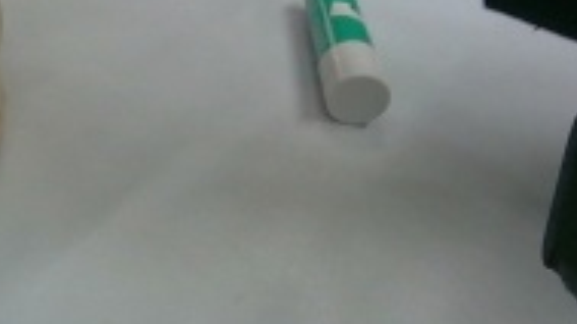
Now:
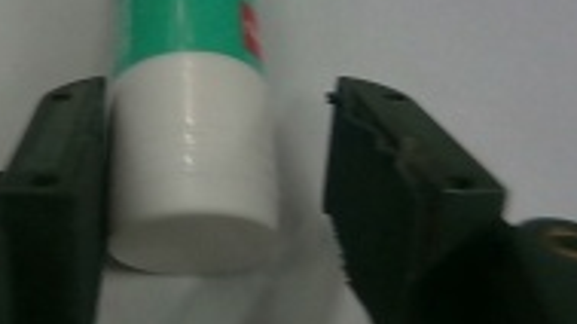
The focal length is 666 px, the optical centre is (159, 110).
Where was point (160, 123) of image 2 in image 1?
[348, 56]
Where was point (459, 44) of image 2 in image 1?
[449, 76]
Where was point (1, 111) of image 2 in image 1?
[267, 71]
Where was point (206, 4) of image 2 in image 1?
[358, 30]
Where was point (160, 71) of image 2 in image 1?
[345, 44]
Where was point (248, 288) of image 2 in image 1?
[373, 130]
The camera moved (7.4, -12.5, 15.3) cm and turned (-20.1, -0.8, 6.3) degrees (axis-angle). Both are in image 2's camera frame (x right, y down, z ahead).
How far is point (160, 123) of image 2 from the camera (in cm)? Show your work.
Match in image 1: (348, 56)
Lens distortion: small
With the camera's turn undone = (348, 56) rotated by (20.1, 0.8, -6.3) degrees = (357, -222)
Shift in y = -222 - 123 = -345 px
Pixels from centre = -222 - 110 = -332 px
Depth = (focal length * move down - pixels from centre * move ahead) / shift = (666 * (-12.5) - (-332) * 15.3) / (-345) = (-8325 - (-5079.6)) / (-345) = -3245.4 / (-345) = 9.4 cm
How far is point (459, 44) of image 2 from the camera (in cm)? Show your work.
Match in image 1: (449, 76)
Lens distortion: small
With the camera's turn undone = (449, 76) rotated by (20.1, 0.8, -6.3) degrees = (469, -211)
Shift in y = -211 - 44 = -255 px
Pixels from centre = -211 - 110 = -321 px
Depth = (focal length * move down - pixels from centre * move ahead) / shift = (666 * (-12.5) - (-321) * 15.3) / (-255) = (-8325 - (-4911.3)) / (-255) = -3413.7 / (-255) = 13.4 cm
